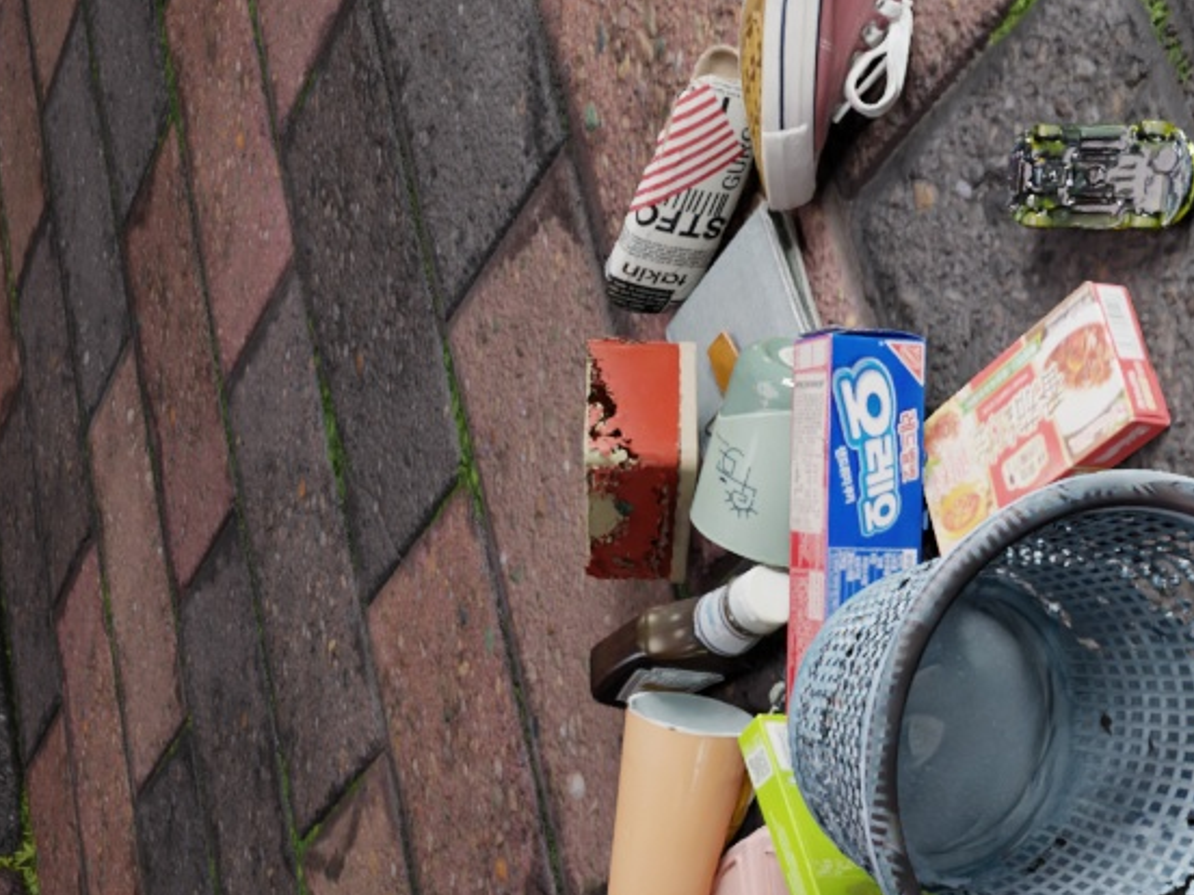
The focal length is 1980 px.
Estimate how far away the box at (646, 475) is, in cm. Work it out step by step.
Edges: (638, 342), (638, 581)
Physical size ≈ 14.1 cm
Size in pixels = 581 - 342 = 239 px
Distance from the camera = focal length * physical size / size in pixels = 1980 * 14.1 / 239 = 116.8 cm
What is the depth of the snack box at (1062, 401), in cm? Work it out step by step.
Edges: (924, 491), (1157, 375)
Physical size ≈ 12.7 cm
Size in pixels = sqrt((1157 - 924)^2 + (491 - 375)^2) = 260 px
Distance from the camera = focal length * physical size / size in pixels = 1980 * 12.7 / 260 = 96.7 cm
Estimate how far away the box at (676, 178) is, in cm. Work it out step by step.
Edges: (737, 51), (627, 311)
Physical size ≈ 17.1 cm
Size in pixels = sqrt((737 - 627)^2 + (311 - 51)^2) = 282 px
Distance from the camera = focal length * physical size / size in pixels = 1980 * 17.1 / 282 = 120.1 cm
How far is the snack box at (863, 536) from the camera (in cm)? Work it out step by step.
Edges: (798, 338), (788, 700)
Physical size ≈ 18.6 cm
Size in pixels = sqrt((798 - 788)^2 + (700 - 338)^2) = 362 px
Distance from the camera = focal length * physical size / size in pixels = 1980 * 18.6 / 362 = 101.7 cm
